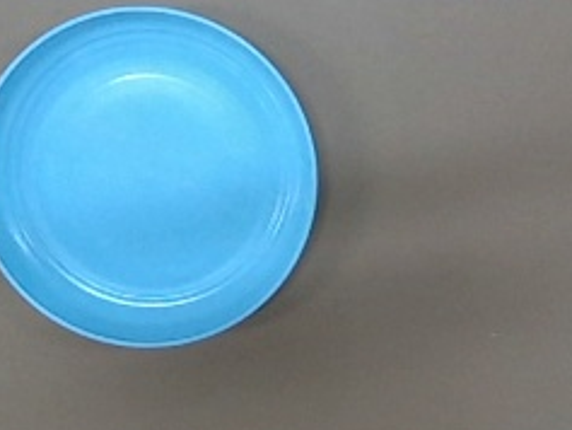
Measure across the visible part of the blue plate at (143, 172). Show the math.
Actual size ≈ 19.7 cm
Edges: (144, 8), (144, 346)
Size in pixels = 346 - 8 = 338 px
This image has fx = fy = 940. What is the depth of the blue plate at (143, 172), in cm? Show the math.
Distance from the camera = focal length * actual size / size in pixels = 940 * 19.7 / 338 = 54.8 cm
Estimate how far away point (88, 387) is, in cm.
57.3
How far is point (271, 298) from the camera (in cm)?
56.5
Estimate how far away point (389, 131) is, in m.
0.55
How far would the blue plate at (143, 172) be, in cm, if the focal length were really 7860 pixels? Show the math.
Distance from the camera = focal length * actual size / size in pixels = 7860 * 19.7 / 338 = 458.1 cm
